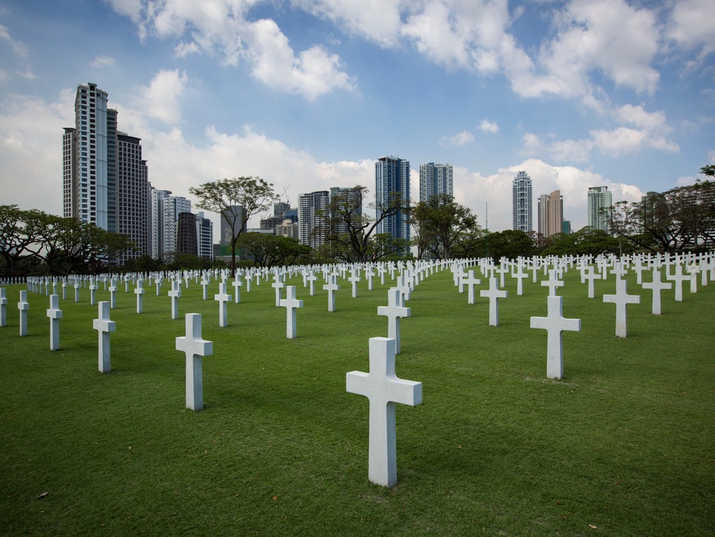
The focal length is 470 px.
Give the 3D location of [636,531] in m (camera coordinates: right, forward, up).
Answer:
(1.51, 2.59, -1.43)

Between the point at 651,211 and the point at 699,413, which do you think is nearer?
the point at 699,413

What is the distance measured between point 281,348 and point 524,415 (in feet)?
14.3

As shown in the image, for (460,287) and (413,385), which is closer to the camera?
(413,385)

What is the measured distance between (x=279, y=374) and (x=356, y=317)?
513 cm

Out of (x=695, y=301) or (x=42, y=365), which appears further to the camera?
(x=695, y=301)

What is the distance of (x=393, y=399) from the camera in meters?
3.04

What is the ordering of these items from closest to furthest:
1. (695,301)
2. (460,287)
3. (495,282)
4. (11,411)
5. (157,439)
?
(157,439) < (11,411) < (495,282) < (695,301) < (460,287)

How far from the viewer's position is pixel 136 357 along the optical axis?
7.30 meters

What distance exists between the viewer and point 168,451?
374cm

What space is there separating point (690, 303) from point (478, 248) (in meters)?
48.4

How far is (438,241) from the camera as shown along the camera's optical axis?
189 feet

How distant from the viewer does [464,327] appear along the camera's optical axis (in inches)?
355

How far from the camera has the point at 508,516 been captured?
275cm

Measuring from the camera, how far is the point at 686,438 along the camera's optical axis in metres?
3.77

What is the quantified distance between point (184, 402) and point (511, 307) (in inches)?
337

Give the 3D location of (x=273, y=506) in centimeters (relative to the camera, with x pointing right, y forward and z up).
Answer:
(-53, 290, -148)

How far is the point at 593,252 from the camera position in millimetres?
52242

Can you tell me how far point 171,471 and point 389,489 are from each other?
1.61 m

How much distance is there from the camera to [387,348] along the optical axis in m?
3.06

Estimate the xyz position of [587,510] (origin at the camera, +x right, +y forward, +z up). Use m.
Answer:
(1.35, 2.79, -1.42)

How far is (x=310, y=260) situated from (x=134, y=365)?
5570 centimetres

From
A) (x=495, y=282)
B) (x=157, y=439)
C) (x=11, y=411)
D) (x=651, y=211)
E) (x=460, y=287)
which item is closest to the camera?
(x=157, y=439)
